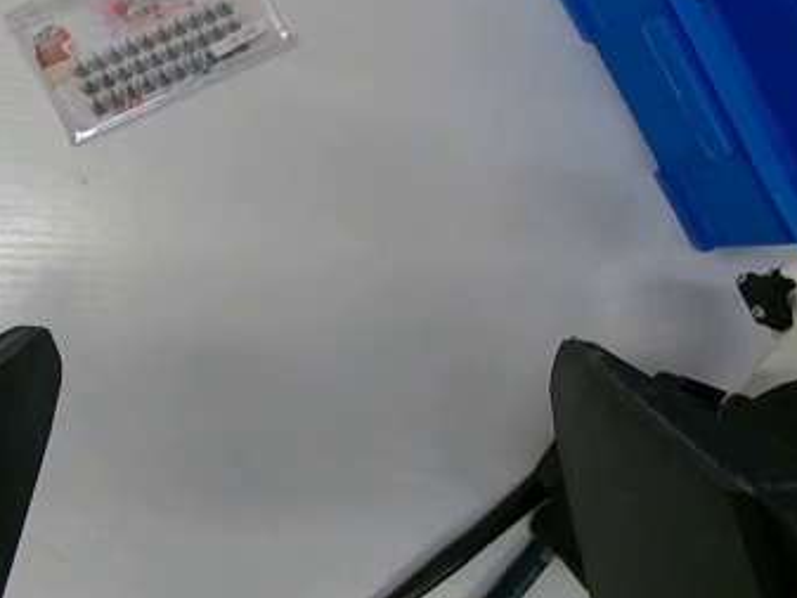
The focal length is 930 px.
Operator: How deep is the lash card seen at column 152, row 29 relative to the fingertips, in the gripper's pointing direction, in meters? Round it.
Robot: I'd say 0.27 m.
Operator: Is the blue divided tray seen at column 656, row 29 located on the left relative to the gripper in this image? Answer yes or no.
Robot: no
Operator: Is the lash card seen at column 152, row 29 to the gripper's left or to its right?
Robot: Pretty sure it's left.
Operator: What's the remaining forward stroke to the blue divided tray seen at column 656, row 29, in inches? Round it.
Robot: Still 11 in.
